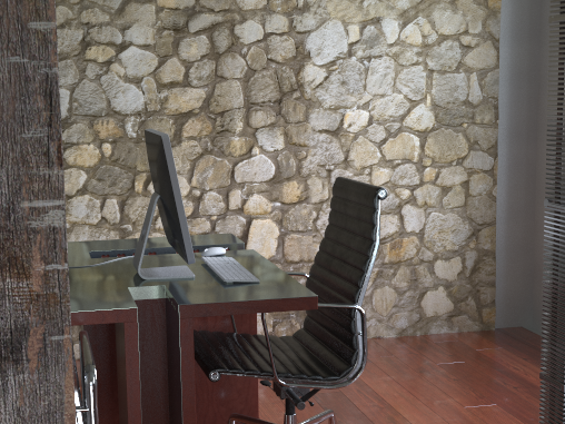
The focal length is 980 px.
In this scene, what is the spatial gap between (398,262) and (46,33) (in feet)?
11.8

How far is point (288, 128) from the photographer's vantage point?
5.04m

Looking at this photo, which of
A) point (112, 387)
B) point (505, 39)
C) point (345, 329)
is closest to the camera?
point (345, 329)

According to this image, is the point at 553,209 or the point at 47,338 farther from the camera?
the point at 553,209

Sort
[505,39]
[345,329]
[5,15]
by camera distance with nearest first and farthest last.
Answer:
1. [5,15]
2. [345,329]
3. [505,39]

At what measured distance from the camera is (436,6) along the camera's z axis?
5.16 meters

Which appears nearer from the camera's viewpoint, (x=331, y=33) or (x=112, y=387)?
(x=112, y=387)

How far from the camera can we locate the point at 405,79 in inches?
203

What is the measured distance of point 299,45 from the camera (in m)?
5.01

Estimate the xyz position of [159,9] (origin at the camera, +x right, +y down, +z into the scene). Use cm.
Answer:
(-60, -99, 481)

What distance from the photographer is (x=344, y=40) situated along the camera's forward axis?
16.6ft

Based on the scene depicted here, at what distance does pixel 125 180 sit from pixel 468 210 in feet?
6.04

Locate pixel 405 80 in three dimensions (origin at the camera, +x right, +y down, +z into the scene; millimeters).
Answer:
(628, -675, 5164)

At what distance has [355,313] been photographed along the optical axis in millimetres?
3196

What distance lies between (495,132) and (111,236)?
2.09m

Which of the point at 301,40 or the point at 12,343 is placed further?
the point at 301,40

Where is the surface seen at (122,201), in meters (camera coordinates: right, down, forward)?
(-0.80, -0.05, 4.87)

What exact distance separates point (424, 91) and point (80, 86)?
1770 mm

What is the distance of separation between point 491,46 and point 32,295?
12.4 ft

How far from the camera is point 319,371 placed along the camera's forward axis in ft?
10.6

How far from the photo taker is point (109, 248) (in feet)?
12.6

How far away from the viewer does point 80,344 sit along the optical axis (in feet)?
8.69

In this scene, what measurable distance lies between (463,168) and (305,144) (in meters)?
0.87
